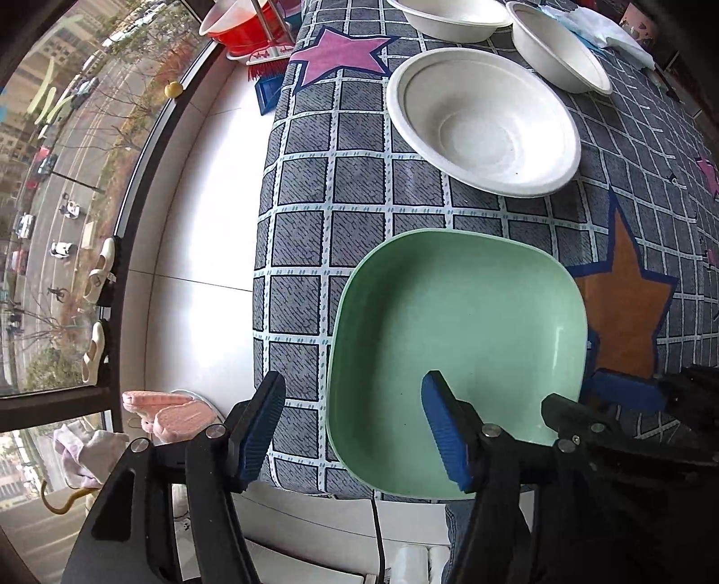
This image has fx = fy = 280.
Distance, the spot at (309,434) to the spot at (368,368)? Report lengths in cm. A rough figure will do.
6 centimeters
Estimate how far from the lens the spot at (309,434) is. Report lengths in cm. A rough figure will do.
16 centimeters
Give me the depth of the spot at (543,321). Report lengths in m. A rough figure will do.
0.12 meters
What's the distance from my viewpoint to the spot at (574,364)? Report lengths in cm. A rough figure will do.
11 centimeters
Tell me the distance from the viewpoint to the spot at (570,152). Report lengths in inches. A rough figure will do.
4 inches
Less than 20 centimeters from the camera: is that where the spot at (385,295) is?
yes
